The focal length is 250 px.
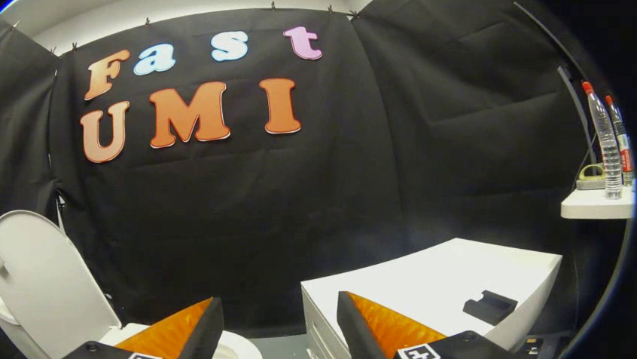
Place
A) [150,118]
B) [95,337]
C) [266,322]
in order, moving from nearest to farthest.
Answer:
1. [95,337]
2. [150,118]
3. [266,322]

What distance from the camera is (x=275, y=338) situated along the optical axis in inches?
43.05

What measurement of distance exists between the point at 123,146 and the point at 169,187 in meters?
0.37

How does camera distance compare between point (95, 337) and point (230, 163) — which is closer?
point (95, 337)

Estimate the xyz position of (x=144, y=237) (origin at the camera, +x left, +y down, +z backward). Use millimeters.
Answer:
(838, 316, -955)

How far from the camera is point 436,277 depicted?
44.3 centimetres

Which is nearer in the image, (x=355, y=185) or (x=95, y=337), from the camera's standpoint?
(x=95, y=337)

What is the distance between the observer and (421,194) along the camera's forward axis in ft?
3.74

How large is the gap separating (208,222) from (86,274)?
62.2 centimetres

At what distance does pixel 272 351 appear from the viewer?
3.172 ft

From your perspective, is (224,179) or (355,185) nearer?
(224,179)

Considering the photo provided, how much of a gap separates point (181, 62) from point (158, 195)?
2.663 ft

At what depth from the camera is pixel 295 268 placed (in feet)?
3.67

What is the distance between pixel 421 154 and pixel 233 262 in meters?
1.08

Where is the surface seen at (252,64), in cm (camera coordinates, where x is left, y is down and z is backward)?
(30.4, -68.0, -110.1)

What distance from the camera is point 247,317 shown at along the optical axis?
1077 millimetres

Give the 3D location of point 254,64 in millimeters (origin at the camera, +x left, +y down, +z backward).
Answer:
(297, -680, -1103)

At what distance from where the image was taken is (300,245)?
3.684 ft

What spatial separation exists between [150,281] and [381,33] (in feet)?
6.65

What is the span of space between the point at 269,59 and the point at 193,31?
0.53 m

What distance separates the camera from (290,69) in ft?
3.76

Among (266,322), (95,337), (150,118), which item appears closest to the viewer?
(95,337)

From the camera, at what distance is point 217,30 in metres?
1.08
